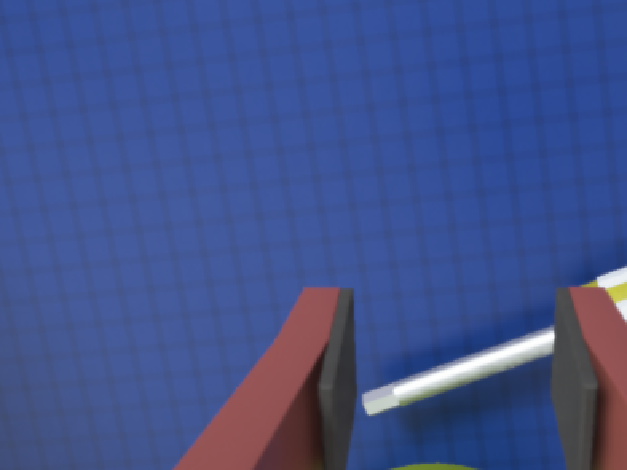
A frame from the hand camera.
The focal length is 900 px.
the spot at [541, 298] depth value: 251mm
far object the spot at [203, 405] vs the spot at [626, 152]: the spot at [203, 405]
depth to the spot at [169, 284]: 276mm
the spot at [354, 217] depth from viewpoint: 257mm
lens-to-spot at [230, 94] distance: 256mm
direct distance the spot at [354, 217]–the spot at [230, 94]: 49mm
the spot at [157, 101] z-depth: 262mm
